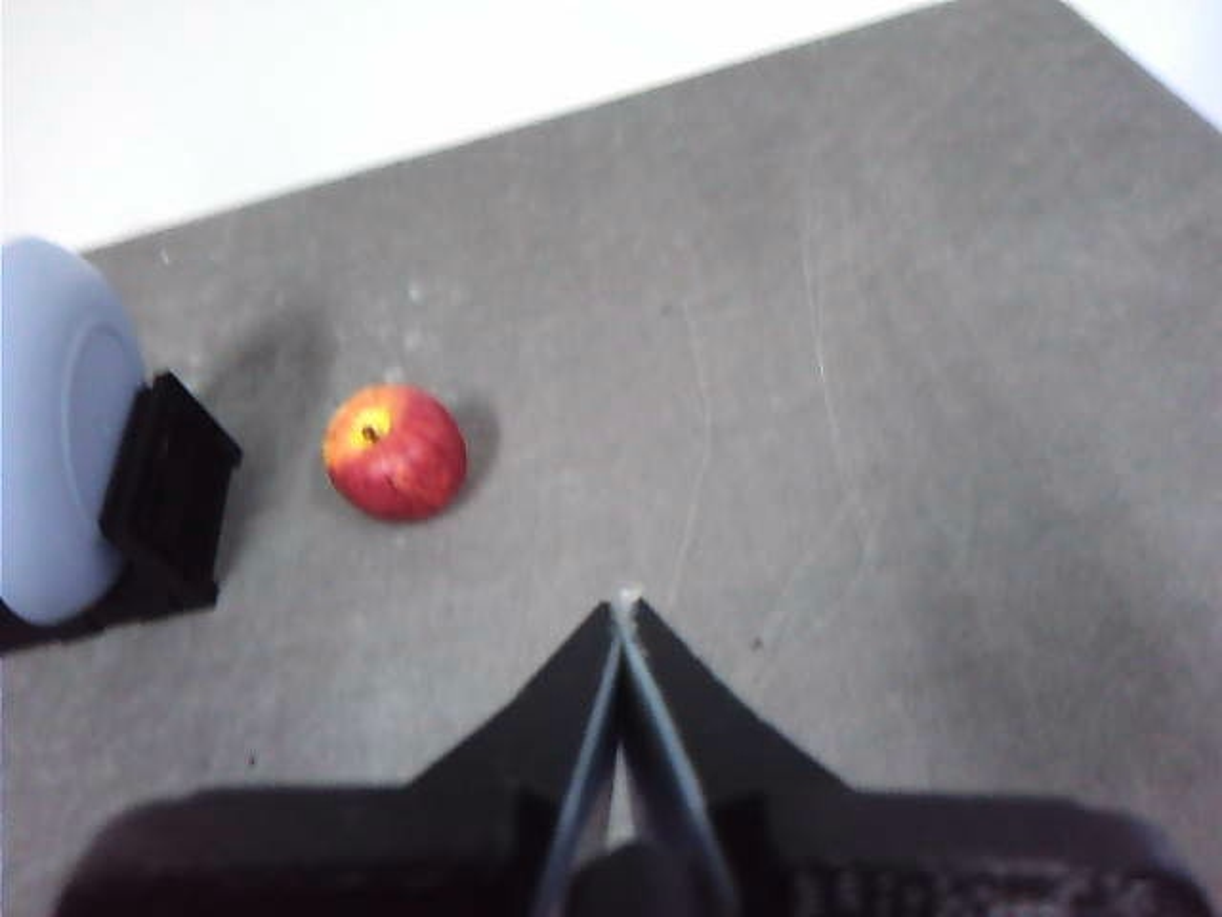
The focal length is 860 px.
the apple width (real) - 2.9 inches
